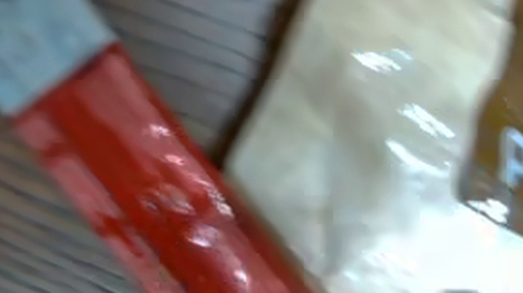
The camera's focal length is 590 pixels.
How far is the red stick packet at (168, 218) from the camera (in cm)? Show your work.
Physical size ≈ 2.8 cm
Opposite edges: (120, 259), (220, 176)
Apparent size = sqrt((220 - 120)^2 + (259 - 176)^2) = 130 px
Depth = focal length * physical size / apparent size = 590 * 2.8 / 130 = 12.7 cm
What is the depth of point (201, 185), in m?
0.124
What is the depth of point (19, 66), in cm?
12.1
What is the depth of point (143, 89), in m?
0.124
